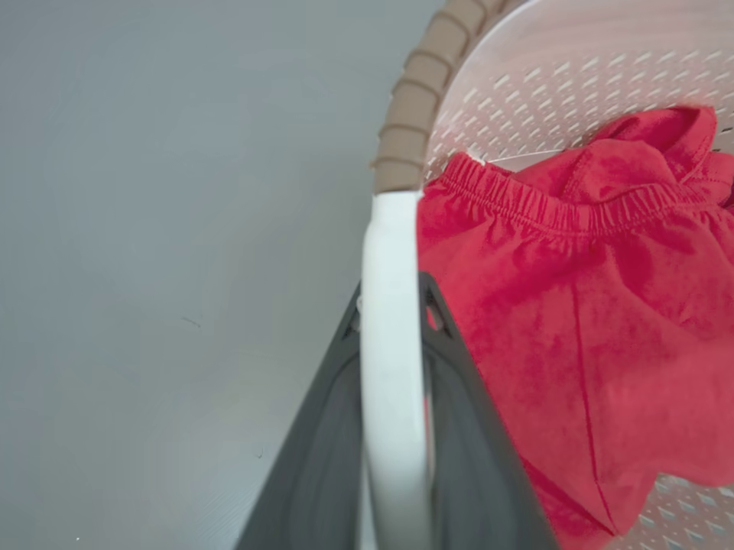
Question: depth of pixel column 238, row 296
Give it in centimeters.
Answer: 23 centimeters or so.

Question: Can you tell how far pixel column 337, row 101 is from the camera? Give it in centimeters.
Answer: Somewhere near 24 centimeters.

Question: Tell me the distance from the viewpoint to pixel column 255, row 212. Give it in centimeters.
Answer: 23 centimeters.

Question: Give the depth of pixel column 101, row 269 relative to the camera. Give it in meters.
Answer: It's about 0.22 meters away.

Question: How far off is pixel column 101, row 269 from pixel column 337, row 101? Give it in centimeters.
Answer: My estimate is 18 centimeters.

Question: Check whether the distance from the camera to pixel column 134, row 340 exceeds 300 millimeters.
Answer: no

